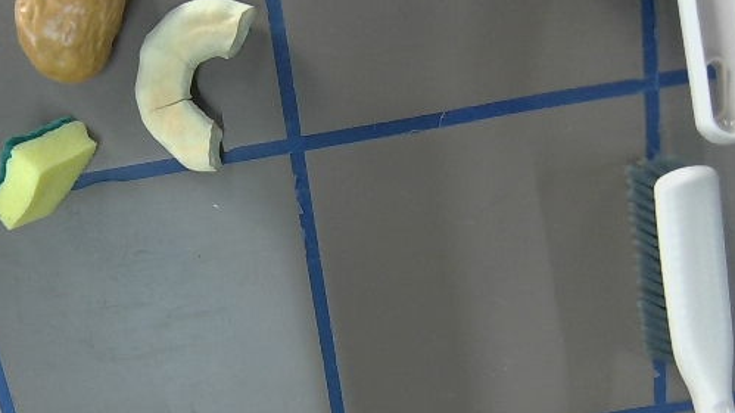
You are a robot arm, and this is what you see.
true length of the yellow-and-green sponge wedge at [41, 161] = 8.1 cm
